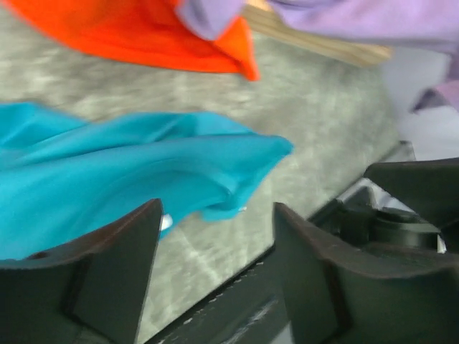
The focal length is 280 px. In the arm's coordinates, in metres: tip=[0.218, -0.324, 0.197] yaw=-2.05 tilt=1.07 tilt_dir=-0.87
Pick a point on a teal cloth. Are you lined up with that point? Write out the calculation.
Teal cloth: pixel (75, 173)
Going straight down, the gripper lands at: (127, 198)
Error right in the image ~ -0.056 m
Error up in the image ~ 0.021 m
Image right, in the arm's axes = (cos(yaw), sin(yaw)) = (cos(-2.05), sin(-2.05)) = (-0.461, -0.887)
Image up, in the arm's axes = (-sin(yaw), cos(yaw)) = (0.887, -0.461)
Move = error right * image right + error up * image up = -0.056 * (-0.461, -0.887) + 0.021 * (0.887, -0.461) = (0.044, 0.040) m
Goal = tip + move = (0.218, -0.324) + (0.044, 0.040) = (0.262, -0.284) m
Distance to move = sqrt(0.044**2 + 0.040**2) = 0.059 m
Lined up (within 0.02 m)? 0.059 >= 0.02, so no
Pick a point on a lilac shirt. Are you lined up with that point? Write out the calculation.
Lilac shirt: pixel (424, 24)
Going straight down, the gripper lands at: (127, 198)
Error right in the image ~ 0.238 m
Error up in the image ~ 0.181 m
Image right, in the arm's axes = (cos(yaw), sin(yaw)) = (cos(-2.05), sin(-2.05)) = (-0.461, -0.887)
Image up, in the arm's axes = (-sin(yaw), cos(yaw)) = (0.887, -0.461)
Move = error right * image right + error up * image up = 0.238 * (-0.461, -0.887) + 0.181 * (0.887, -0.461) = (0.051, -0.295) m
Goal = tip + move = (0.218, -0.324) + (0.051, -0.295) = (0.269, -0.619) m
Distance to move = sqrt(0.051**2 + (-0.295)**2) = 0.299 m
Lined up (within 0.02 m)? 0.299 >= 0.02, so no
